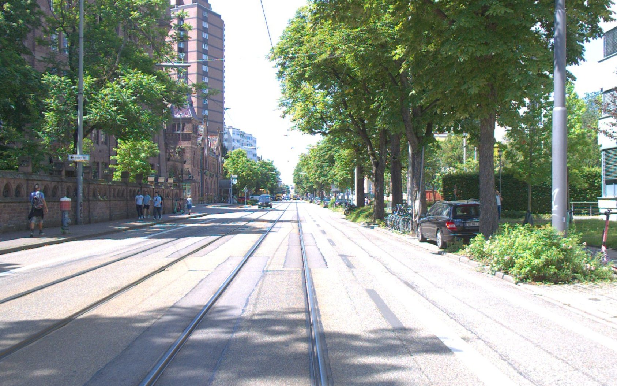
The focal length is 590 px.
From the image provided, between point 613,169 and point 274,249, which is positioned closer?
point 274,249

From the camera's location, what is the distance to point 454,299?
8.98 meters

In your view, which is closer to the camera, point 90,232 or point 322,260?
point 322,260

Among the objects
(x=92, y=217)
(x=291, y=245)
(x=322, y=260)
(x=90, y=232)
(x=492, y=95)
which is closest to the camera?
(x=322, y=260)

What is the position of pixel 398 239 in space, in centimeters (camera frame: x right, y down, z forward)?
(338, 166, 2206)

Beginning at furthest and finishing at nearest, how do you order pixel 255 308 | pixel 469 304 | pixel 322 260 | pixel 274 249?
pixel 274 249 → pixel 322 260 → pixel 469 304 → pixel 255 308

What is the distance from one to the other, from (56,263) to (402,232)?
15.1 metres

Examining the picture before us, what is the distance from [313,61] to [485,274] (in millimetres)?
18611

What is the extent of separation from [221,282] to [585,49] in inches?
442

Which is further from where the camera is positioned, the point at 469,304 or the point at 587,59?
the point at 587,59

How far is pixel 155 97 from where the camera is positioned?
34027 mm

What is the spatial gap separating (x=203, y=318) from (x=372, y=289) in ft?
11.0

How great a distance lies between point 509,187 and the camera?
3832 centimetres

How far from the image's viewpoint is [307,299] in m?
8.84

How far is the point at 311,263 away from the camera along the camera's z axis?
13.6m

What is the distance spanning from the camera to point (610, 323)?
757 cm

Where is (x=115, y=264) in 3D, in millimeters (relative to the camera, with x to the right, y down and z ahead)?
(-4331, 1531, 13226)

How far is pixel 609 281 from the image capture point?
10.9m

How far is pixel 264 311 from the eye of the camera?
25.7ft

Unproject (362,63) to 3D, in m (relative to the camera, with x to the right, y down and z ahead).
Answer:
(2.31, -5.26, 25.24)

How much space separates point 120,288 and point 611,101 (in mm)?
22473

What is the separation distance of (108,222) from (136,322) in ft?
92.4

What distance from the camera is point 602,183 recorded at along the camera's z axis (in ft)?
109
